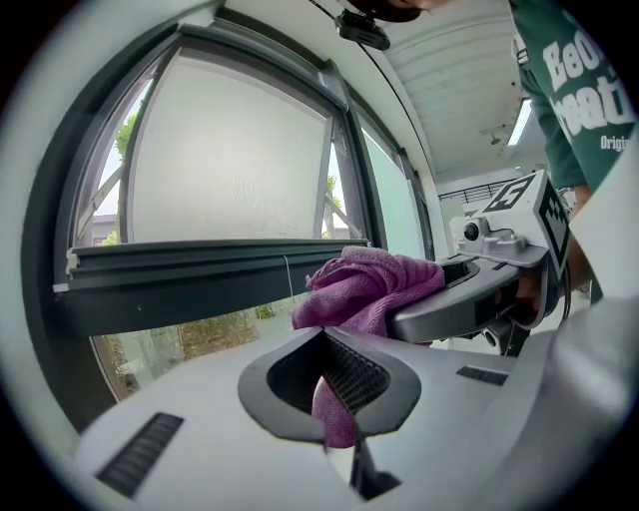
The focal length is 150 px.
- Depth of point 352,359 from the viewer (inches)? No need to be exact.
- Approx. 3 inches.
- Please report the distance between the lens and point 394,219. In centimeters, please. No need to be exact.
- Approx. 119 centimeters.
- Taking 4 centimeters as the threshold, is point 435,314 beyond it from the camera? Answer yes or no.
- Yes.
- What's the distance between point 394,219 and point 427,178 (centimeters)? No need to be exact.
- Approx. 214 centimeters.
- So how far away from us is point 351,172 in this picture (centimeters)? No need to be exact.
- Approx. 61 centimeters.
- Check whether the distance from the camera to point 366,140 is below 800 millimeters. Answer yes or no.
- No.
